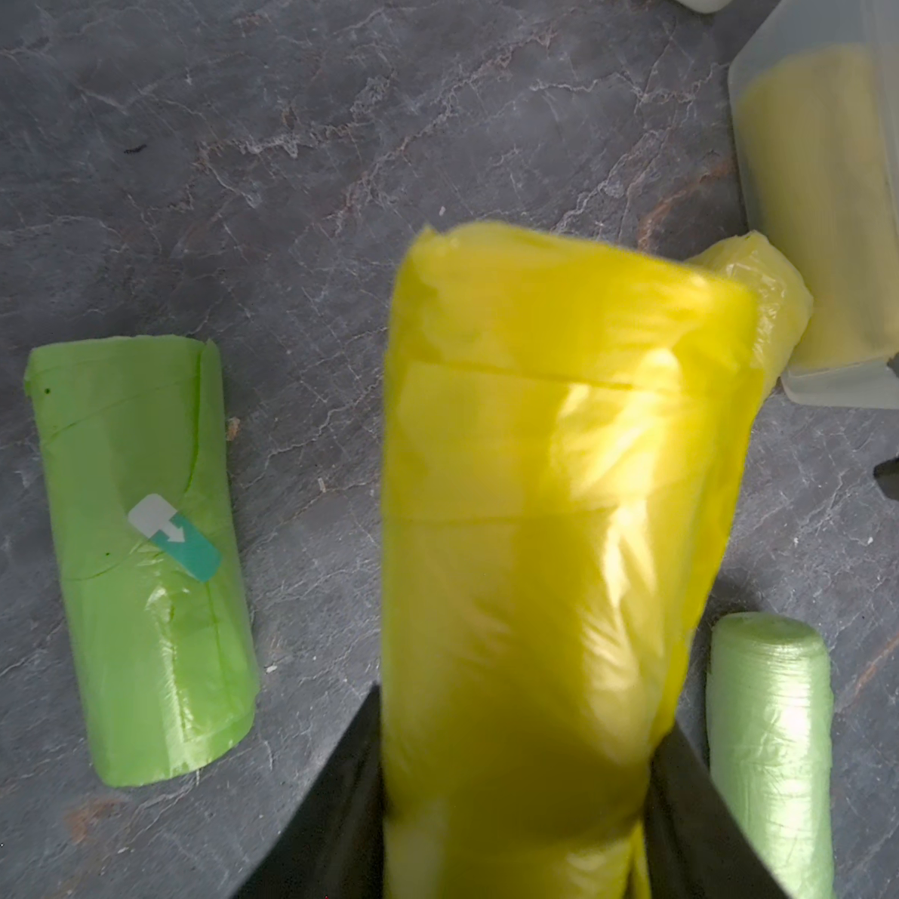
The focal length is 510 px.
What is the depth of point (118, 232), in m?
0.19
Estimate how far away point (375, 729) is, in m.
0.08
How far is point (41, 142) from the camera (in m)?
0.18
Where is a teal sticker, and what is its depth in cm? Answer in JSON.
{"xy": [152, 516], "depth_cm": 15.1}
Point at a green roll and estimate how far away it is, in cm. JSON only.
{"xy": [127, 397], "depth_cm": 15.2}
